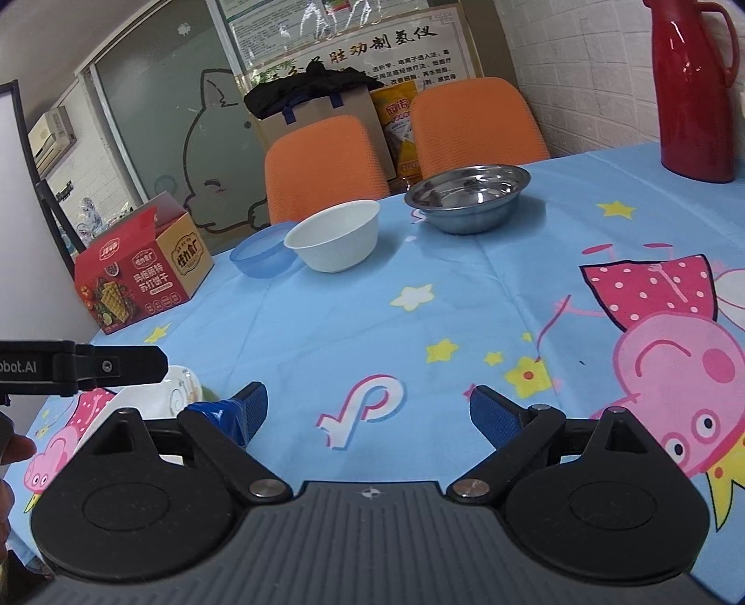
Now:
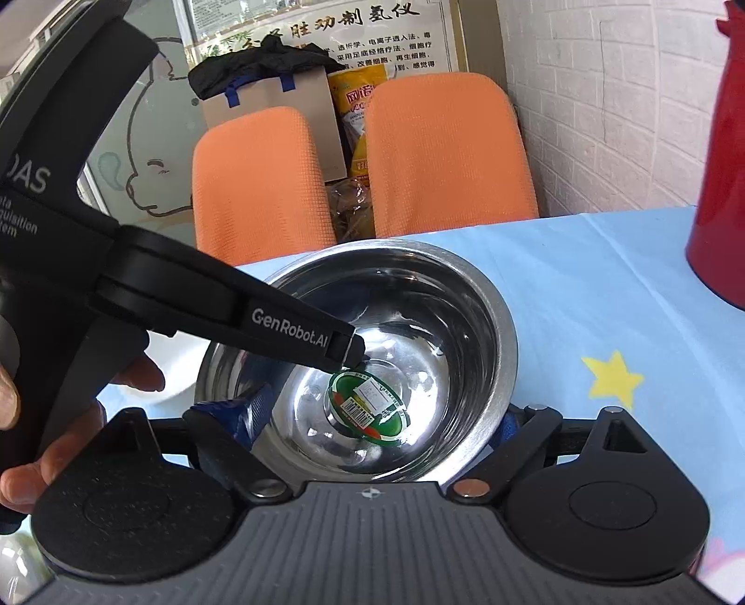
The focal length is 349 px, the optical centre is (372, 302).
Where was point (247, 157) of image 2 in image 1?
[316, 158]
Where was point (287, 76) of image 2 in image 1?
[335, 94]
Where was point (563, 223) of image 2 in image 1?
[572, 158]
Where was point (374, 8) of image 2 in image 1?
[398, 33]
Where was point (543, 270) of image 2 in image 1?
[562, 177]
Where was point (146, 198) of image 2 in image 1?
[203, 217]
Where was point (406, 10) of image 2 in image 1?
[426, 32]
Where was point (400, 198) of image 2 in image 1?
hidden
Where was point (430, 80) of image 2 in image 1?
[457, 86]
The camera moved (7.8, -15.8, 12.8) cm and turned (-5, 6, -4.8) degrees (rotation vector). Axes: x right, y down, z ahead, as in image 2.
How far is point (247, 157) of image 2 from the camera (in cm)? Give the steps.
In image 1: (316, 158)
Lens distortion: too large to triangulate
Depth ≈ 71.7 cm
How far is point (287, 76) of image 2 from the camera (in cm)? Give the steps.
In image 1: (335, 94)
Lens distortion: too large to triangulate
Depth ≈ 84.3 cm
